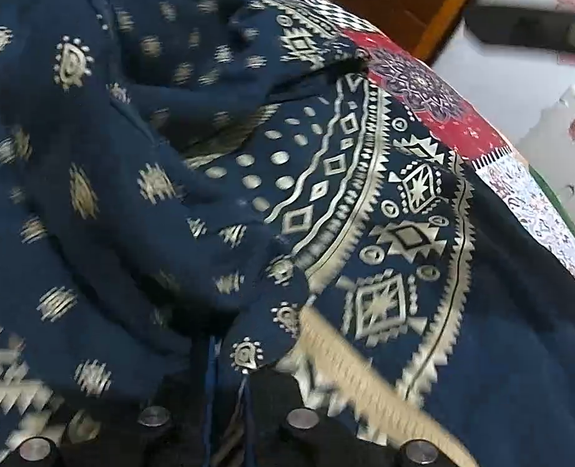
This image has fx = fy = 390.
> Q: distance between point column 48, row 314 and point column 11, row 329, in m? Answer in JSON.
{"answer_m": 0.017}
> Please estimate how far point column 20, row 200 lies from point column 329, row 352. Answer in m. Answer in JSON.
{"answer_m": 0.137}
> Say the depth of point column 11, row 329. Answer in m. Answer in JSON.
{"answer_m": 0.110}
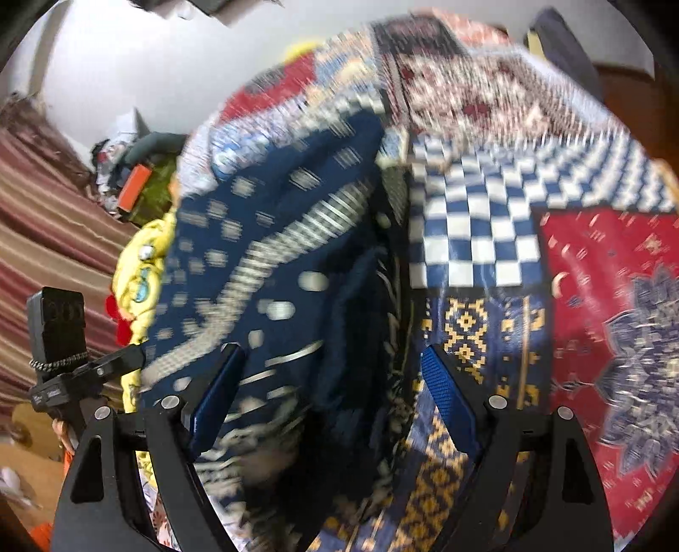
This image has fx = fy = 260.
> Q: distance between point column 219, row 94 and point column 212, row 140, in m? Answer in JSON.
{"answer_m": 0.995}
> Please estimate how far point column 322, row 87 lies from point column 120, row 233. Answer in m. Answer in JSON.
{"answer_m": 1.680}
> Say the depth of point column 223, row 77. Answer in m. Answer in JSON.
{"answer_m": 0.934}
